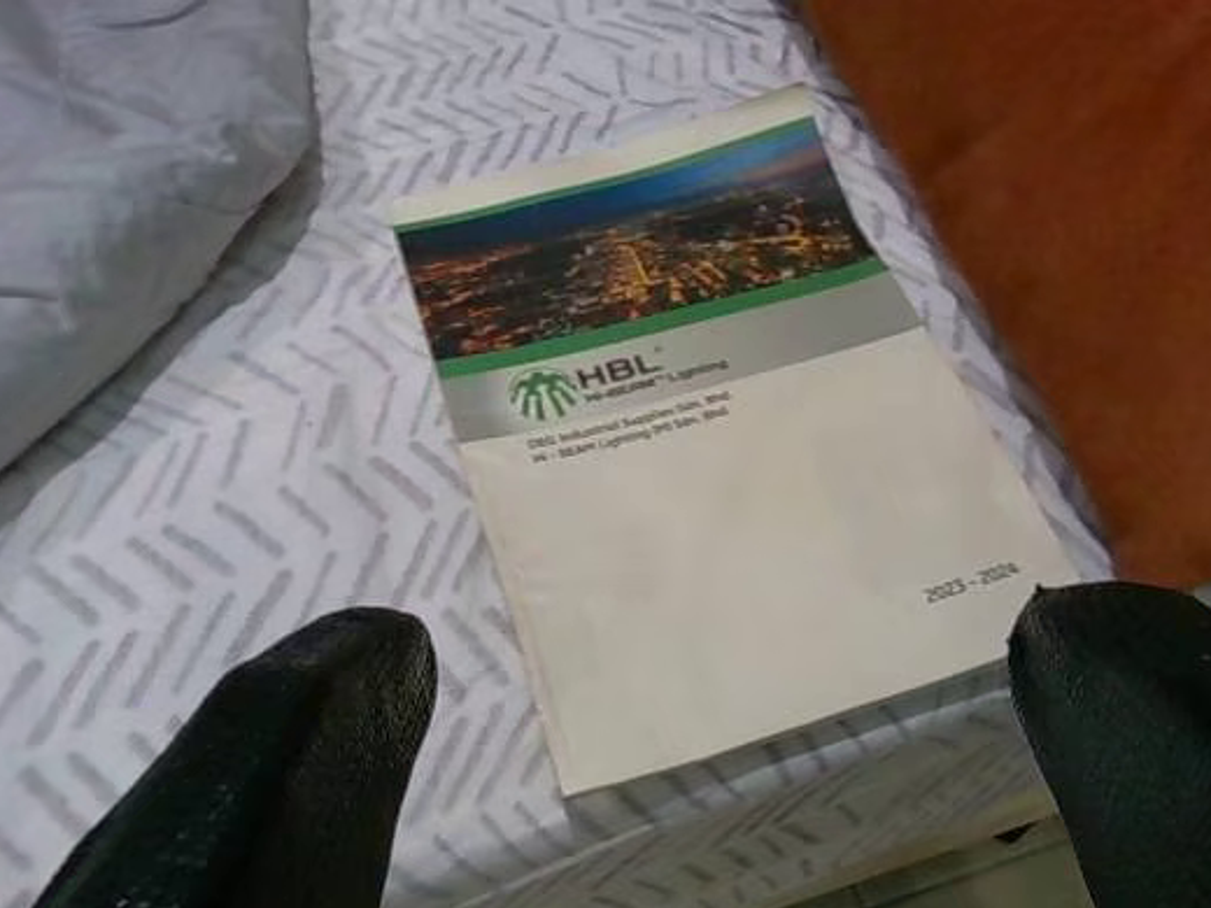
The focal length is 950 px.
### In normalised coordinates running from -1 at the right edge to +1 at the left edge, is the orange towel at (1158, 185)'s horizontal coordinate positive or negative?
negative

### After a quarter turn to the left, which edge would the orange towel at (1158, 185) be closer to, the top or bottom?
top

